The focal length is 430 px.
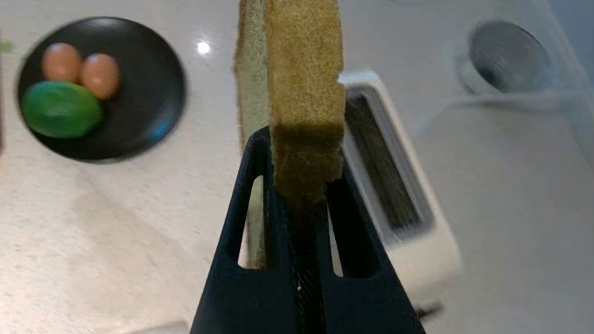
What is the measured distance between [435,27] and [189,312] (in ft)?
1.75

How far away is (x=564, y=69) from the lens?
66.1 centimetres

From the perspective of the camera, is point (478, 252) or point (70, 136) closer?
point (70, 136)

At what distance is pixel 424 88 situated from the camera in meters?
0.63

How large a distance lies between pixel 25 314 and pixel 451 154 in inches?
21.80

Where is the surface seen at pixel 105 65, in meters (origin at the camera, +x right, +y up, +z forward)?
(-0.231, 0.122, 0.493)

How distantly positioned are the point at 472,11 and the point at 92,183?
0.61m

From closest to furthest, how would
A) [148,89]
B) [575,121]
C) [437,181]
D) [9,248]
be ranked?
[9,248] < [148,89] < [437,181] < [575,121]

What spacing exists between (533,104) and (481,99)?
93mm

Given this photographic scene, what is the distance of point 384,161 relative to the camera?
1.304 feet

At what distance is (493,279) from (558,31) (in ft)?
1.25

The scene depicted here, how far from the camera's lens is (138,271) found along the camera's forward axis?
18.26 inches

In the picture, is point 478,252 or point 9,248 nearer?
point 9,248

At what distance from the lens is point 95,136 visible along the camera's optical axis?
494 millimetres

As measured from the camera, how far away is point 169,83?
0.54 meters

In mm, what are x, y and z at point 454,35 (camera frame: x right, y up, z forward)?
(234, 198, 674)

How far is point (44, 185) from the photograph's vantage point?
0.47m

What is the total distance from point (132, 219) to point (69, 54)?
212 mm

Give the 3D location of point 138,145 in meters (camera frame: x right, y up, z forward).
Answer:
(-0.194, 0.026, 0.503)

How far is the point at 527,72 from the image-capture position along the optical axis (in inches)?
24.59

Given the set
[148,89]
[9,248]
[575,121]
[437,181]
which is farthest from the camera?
[575,121]

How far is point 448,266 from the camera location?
371 millimetres

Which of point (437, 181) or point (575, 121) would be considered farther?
point (575, 121)
